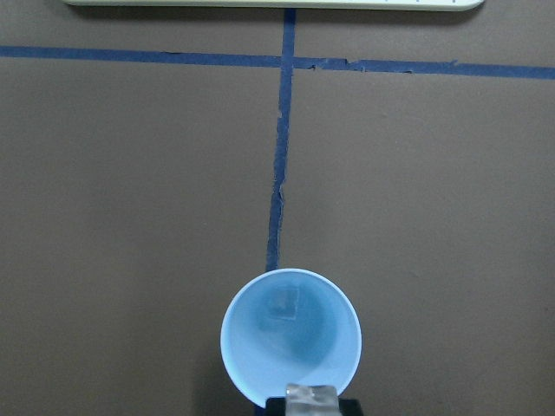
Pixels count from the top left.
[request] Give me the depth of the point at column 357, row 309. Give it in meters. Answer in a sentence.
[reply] The distance from the camera to the point at column 357, row 309 comes out to 0.300 metres.
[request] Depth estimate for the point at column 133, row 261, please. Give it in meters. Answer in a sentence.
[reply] The distance from the camera to the point at column 133, row 261 is 0.312 metres.
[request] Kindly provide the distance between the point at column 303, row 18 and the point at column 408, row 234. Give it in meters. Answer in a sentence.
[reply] The distance of the point at column 303, row 18 from the point at column 408, row 234 is about 0.195 metres.
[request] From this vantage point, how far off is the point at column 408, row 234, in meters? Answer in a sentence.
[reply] The distance between the lens and the point at column 408, row 234 is 0.306 metres.
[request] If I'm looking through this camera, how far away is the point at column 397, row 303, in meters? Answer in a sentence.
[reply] The camera sees the point at column 397, row 303 at a depth of 0.299 metres.
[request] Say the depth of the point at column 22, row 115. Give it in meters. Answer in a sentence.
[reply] Seen from the camera, the point at column 22, row 115 lies at a depth of 0.331 metres.
